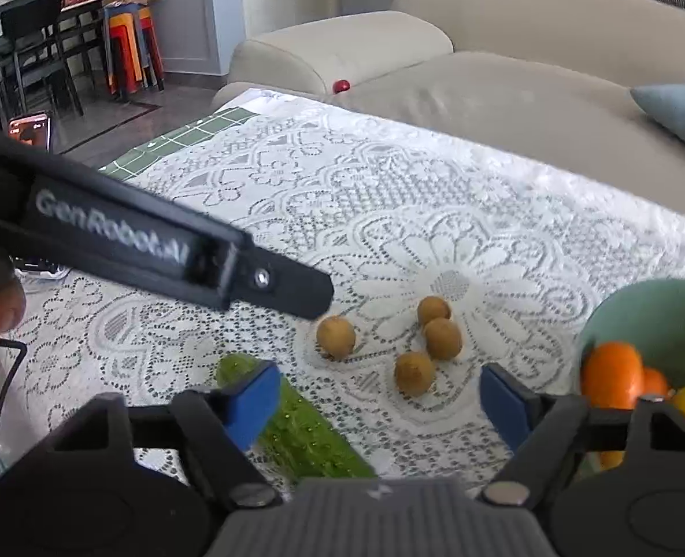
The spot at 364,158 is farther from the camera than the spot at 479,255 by 6.3 in.
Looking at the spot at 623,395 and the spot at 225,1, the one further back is the spot at 225,1.
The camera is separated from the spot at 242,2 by 80.5 in.
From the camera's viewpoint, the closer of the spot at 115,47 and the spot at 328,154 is the spot at 328,154.
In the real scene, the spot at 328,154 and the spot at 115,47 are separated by 97.3 in, point to point.
